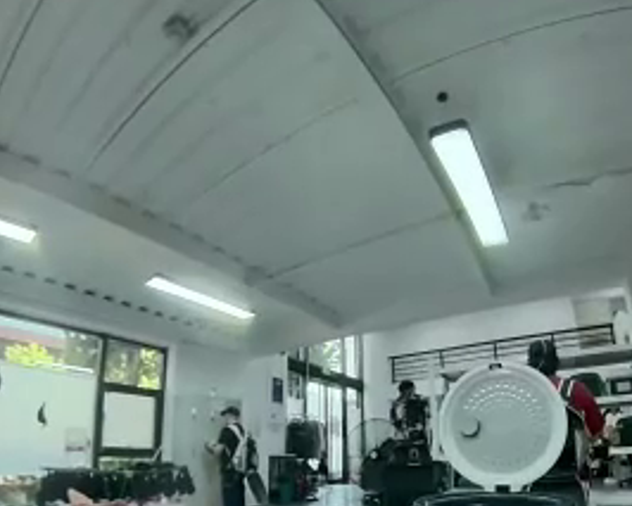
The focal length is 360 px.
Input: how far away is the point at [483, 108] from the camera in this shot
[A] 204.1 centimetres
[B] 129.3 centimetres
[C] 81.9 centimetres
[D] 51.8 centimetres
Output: A
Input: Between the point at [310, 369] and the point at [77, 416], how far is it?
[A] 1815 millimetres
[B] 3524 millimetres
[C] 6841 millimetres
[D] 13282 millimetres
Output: B
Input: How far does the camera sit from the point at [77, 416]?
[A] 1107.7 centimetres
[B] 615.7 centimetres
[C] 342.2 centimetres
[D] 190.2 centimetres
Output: C
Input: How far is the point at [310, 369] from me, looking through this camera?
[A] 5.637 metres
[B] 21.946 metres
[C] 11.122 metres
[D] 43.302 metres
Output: A
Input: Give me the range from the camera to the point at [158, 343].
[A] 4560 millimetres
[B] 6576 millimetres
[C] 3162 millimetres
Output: A
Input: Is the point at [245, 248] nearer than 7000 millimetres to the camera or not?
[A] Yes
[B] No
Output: A
